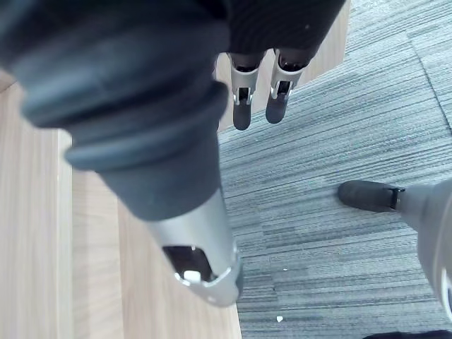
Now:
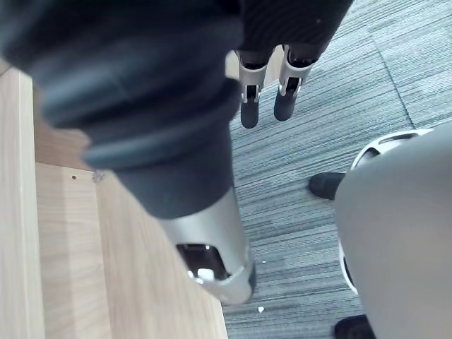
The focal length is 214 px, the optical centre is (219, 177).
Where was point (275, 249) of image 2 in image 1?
[297, 257]
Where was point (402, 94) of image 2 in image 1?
[442, 103]
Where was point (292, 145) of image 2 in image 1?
[321, 149]
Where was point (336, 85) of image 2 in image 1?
[371, 90]
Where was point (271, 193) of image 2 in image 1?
[296, 198]
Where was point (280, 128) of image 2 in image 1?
[308, 132]
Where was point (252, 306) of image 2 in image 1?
[270, 314]
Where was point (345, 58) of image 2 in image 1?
[382, 63]
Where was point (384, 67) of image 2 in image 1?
[424, 74]
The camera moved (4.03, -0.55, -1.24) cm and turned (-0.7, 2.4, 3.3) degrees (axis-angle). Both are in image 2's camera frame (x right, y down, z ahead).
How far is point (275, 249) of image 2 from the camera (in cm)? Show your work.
In image 1: (297, 257)
Lens distortion: small
Without the rotation = (297, 257) rotated by (0.7, -2.4, -3.3) degrees = (291, 249)
Parallax in x = 291 - 275 = 16 px
Pixels from centre = 291 - 219 = 72 px
Depth = (focal length * move right - pixels from centre * move ahead) / parallax = (214 * 4.03 - 72 * (-1.24)) / 16 = (862.42 - (-89.28)) / 16 = 951.7 / 16 = 59.5 cm
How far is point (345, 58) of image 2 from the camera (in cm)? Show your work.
In image 1: (382, 63)
Lens distortion: small
Without the rotation = (382, 63) rotated by (0.7, -2.4, -3.3) degrees = (363, 54)
Parallax in x = 363 - 345 = 18 px
Pixels from centre = 363 - 219 = 144 px
Depth = (focal length * move right - pixels from centre * move ahead) / parallax = (214 * 4.03 - 144 * (-1.24)) / 18 = (862.42 - (-178.56)) / 18 = 1040.98 / 18 = 57.8 cm
